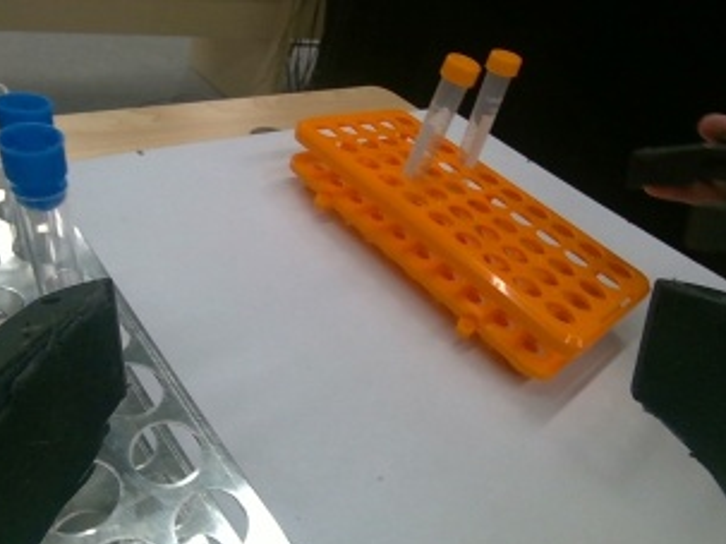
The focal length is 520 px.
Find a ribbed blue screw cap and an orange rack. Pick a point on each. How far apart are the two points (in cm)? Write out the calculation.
Ribbed blue screw cap: pixel (29, 142), depth ≈ 14.0 cm
Orange rack: pixel (537, 291), depth ≈ 29.8 cm
Difference across the image ≈ 20.7 cm
Depth difference = 29.8 - 14.0 = 15.8 cm
Straight-line distance = sqrt(difference across the image^2 + depth difference^2) = sqrt(20.7^2 + 15.8^2) = 26.0 cm
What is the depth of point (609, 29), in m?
1.002
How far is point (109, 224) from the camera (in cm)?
31.4
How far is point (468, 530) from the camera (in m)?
0.228
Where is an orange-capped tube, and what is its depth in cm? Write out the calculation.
Position in the image: (458, 70)
Opposite edges: (407, 175), (466, 57)
Size in pixels = sqrt((466 - 407)^2 + (175 - 57)^2) = 132 px
True size ≈ 8.0 cm
Distance = focal length * true size / size in pixels = 520 * 8.0 / 132 = 31.5 cm
